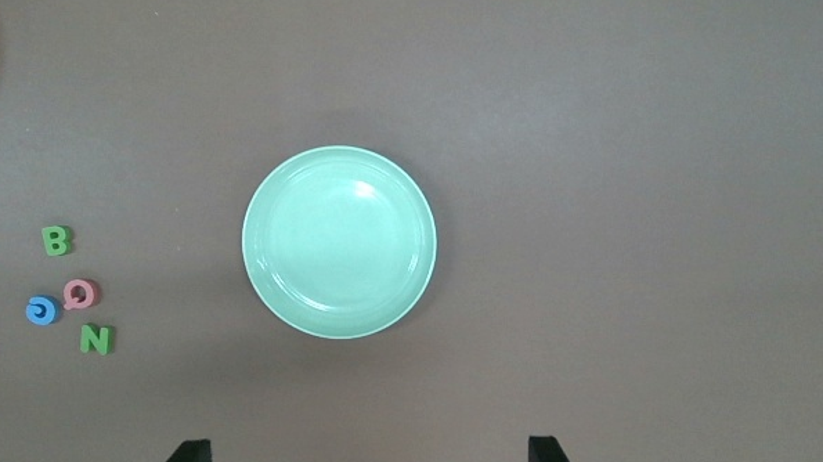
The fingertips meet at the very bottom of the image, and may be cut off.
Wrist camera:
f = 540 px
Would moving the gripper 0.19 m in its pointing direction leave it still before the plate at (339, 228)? yes
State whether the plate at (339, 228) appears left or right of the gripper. left
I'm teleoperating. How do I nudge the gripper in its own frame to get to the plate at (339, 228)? left: 0.055 m; up: 0.038 m; forward: 0.410 m
